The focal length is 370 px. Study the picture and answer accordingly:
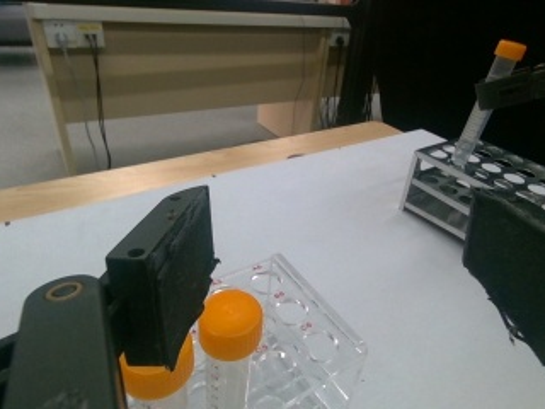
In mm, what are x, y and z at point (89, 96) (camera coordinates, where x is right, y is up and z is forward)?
(-663, 394, 1387)

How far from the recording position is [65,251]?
314 millimetres

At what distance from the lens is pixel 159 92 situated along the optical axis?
1489 millimetres

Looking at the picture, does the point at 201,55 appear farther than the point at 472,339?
Yes

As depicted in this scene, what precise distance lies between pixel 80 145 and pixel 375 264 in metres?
1.69

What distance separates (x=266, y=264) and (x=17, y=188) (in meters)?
0.35

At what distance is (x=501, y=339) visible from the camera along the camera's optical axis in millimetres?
260

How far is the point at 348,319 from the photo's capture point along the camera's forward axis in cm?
27.0

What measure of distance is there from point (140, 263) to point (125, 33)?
4.913ft

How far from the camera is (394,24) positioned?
1.35m

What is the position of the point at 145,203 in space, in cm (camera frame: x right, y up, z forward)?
(-12.7, 0.1, 38.1)

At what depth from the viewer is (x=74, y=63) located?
1317 millimetres

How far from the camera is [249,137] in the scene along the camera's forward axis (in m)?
2.24

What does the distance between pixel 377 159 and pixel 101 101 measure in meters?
1.21

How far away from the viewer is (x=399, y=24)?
1.33 metres

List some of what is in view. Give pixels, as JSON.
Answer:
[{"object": "clear rack", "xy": [315, 341]}]

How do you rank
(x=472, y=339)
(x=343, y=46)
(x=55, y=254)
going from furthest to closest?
(x=343, y=46), (x=55, y=254), (x=472, y=339)

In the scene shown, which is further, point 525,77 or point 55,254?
point 55,254
